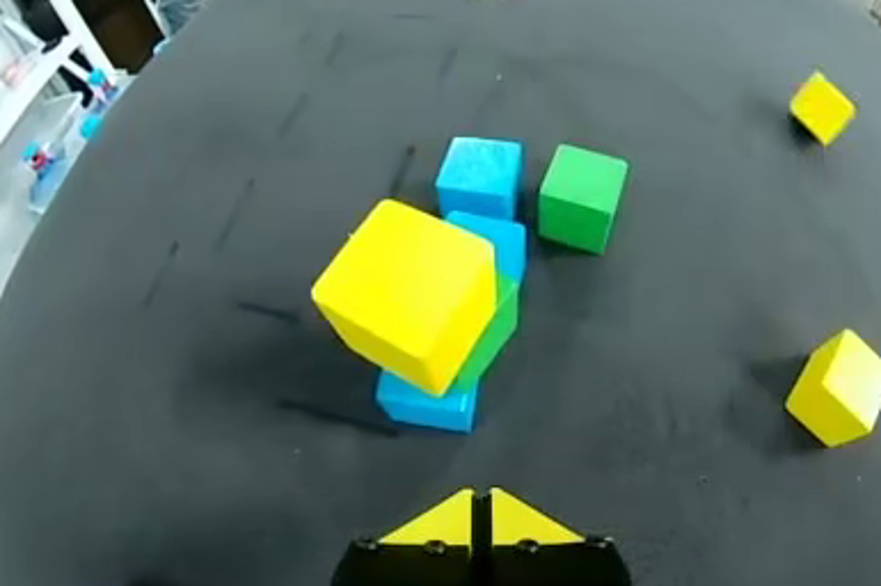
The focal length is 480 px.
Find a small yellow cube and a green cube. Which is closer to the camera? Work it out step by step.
Small yellow cube: pixel (820, 106), depth: about 20.5 cm
Green cube: pixel (582, 186), depth: about 18.1 cm
Depths: 18.1 < 20.5
Closer: green cube
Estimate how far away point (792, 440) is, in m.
0.161
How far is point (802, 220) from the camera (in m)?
0.204
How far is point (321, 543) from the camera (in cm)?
15.9
